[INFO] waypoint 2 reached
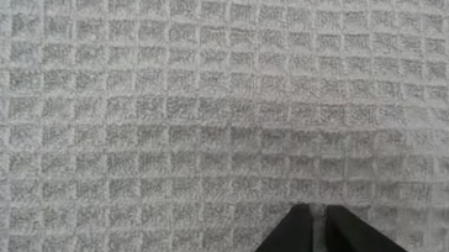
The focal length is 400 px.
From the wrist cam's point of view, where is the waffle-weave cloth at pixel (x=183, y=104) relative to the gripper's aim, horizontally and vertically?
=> That's 3.8 centimetres left and 3.2 centimetres up.
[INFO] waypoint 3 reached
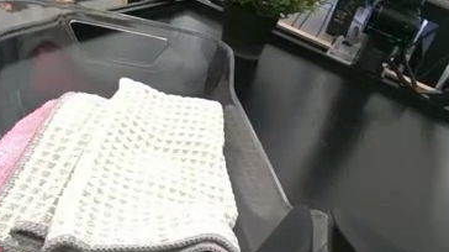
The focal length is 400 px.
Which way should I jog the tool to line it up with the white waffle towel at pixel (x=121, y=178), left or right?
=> The answer is left.
